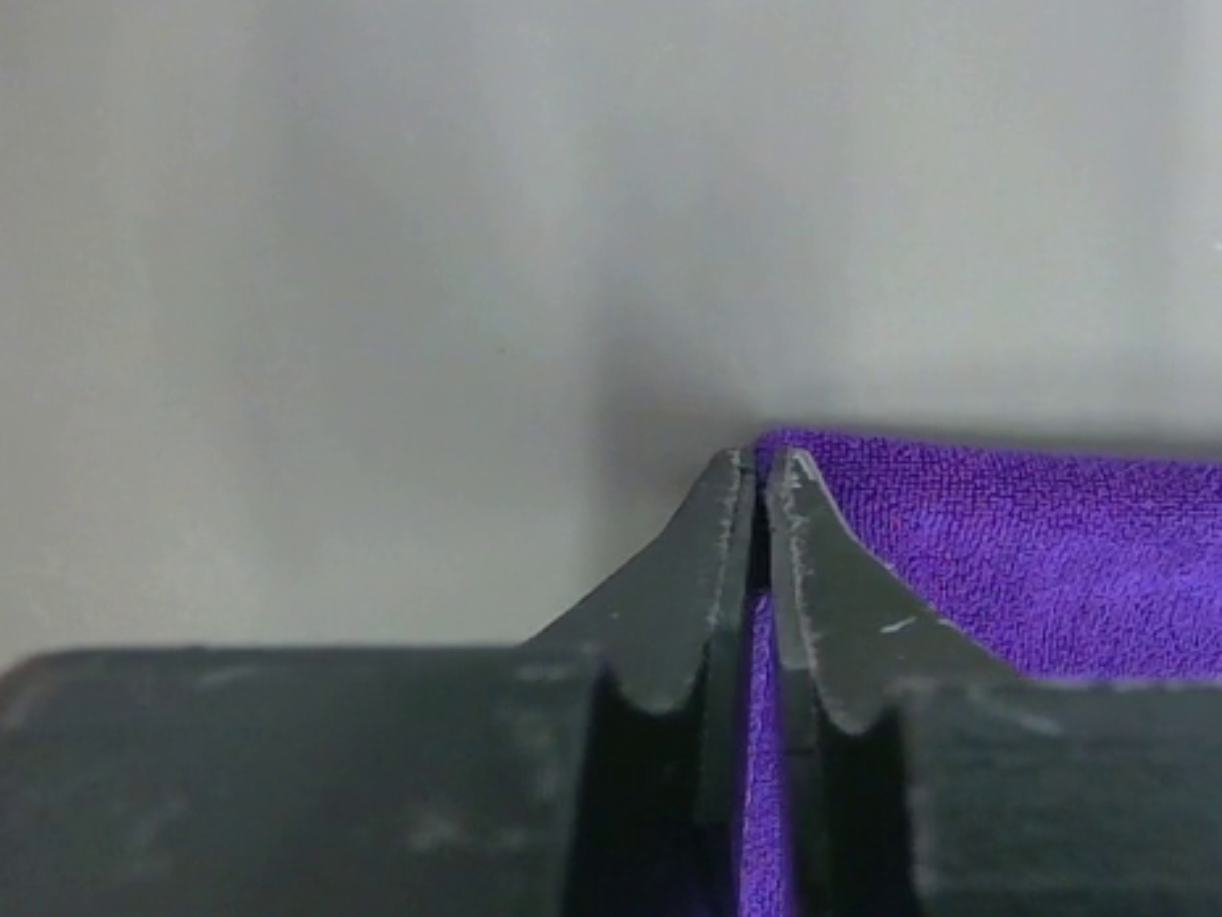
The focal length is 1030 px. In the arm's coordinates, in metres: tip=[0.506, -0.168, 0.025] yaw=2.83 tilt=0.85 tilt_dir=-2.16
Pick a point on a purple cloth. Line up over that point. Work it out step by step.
Purple cloth: at (1083, 565)
Going straight down, the gripper lands at: (751, 471)
Gap right in the image ≈ 0.053 m
Gap up in the image ≈ -0.017 m
Image right, in the arm's axes = (cos(yaw), sin(yaw)) = (cos(2.83), sin(2.83)) = (-0.952, 0.307)
Image up, in the arm's axes = (-sin(yaw), cos(yaw)) = (-0.307, -0.952)
Move = gap right × image right + gap up × image up = 0.053 × (-0.952, 0.307) + (-0.017) × (-0.307, -0.952) = (-0.045, 0.032) m
Target = tip + move = (0.506, -0.168) + (-0.045, 0.032) = (0.461, -0.136) m
Length of the move = √((-0.045)² + 0.032²) = 0.055 m
Lined up before moving (within 0.02 m)? 0.055 ≥ 0.02, so no
